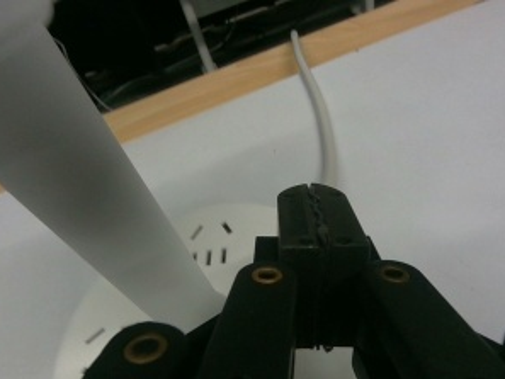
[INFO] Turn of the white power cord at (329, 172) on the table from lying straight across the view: 89°
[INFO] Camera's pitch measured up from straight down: 46°
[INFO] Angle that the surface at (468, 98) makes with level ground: 0°
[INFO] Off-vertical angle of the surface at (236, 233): 87°
